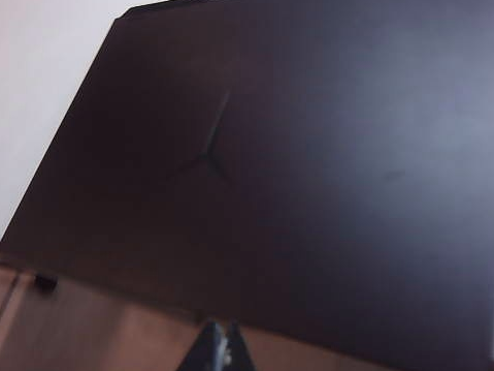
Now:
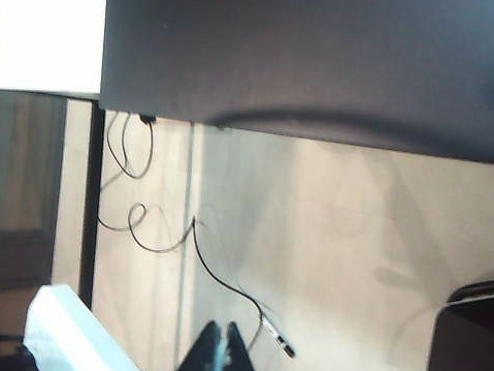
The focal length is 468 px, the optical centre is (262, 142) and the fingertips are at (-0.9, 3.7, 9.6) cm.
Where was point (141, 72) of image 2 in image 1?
[45, 235]
